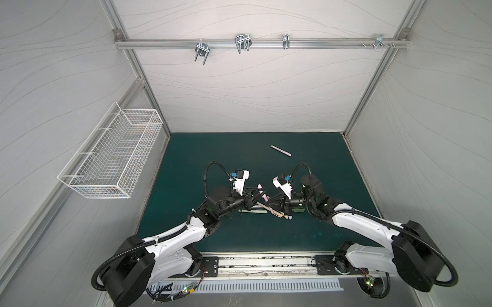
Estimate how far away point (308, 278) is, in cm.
73.5
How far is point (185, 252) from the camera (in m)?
0.64
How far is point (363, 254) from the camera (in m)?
0.58
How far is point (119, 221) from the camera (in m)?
0.79
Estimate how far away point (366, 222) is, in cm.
51.7
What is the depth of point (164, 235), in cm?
49.3
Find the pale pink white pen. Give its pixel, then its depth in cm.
(282, 150), 115.0 cm
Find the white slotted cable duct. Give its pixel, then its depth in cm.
(279, 285), 71.9 cm
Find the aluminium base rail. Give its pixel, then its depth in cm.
(239, 267), 76.3 cm
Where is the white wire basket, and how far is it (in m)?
(113, 155), 0.713 m
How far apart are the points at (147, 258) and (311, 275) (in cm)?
62.4
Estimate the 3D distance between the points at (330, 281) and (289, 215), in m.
0.32
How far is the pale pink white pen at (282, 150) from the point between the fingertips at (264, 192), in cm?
46.1
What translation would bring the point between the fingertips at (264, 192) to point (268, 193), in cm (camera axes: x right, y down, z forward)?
1.6, 0.1, -0.6
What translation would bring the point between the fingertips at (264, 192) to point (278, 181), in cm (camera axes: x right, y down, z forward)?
4.8, -5.1, -4.3
